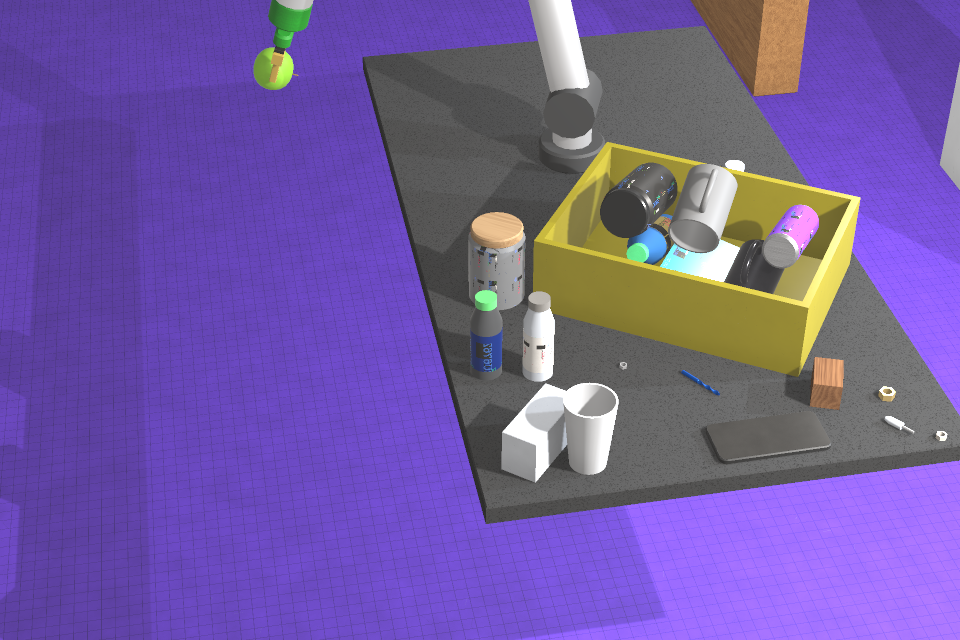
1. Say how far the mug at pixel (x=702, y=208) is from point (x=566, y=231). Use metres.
0.21 meters
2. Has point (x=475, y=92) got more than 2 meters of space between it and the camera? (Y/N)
Y
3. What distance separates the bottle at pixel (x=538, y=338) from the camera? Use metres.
2.19 meters
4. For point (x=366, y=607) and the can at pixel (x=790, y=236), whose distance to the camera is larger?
point (x=366, y=607)
